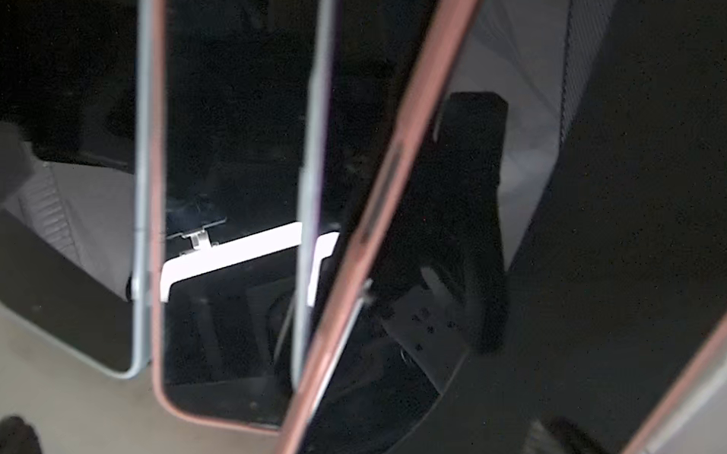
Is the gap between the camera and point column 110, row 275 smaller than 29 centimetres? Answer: yes
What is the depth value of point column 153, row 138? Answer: 11.9 centimetres or so.
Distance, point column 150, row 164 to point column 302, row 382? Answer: It's about 6.3 centimetres.
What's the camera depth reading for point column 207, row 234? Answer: 13.1 centimetres or so.
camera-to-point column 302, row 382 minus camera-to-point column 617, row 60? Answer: Point column 302, row 382 sits 3.5 centimetres further back.
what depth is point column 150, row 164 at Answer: 12.3 centimetres from the camera.
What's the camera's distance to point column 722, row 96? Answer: Depth: 10.0 centimetres.
